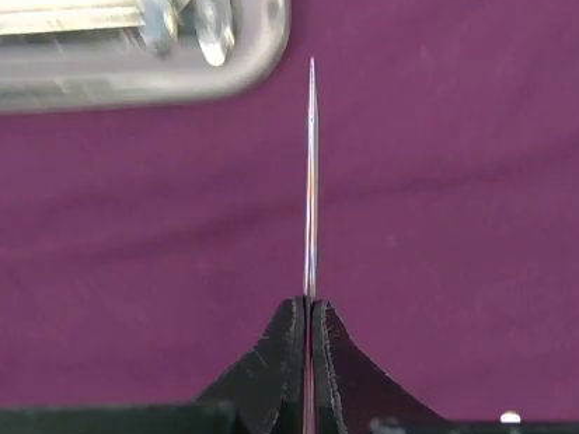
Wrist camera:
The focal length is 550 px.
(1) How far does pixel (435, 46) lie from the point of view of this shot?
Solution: approximately 23 centimetres
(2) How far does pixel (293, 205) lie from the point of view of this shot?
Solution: approximately 24 centimetres
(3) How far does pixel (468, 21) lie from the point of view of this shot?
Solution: approximately 23 centimetres
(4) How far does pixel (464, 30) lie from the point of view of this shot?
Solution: approximately 23 centimetres
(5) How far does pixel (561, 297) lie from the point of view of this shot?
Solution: approximately 24 centimetres
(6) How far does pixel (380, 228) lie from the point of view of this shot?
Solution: approximately 24 centimetres
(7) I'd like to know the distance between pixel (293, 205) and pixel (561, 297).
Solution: approximately 13 centimetres
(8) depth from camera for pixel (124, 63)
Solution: approximately 24 centimetres
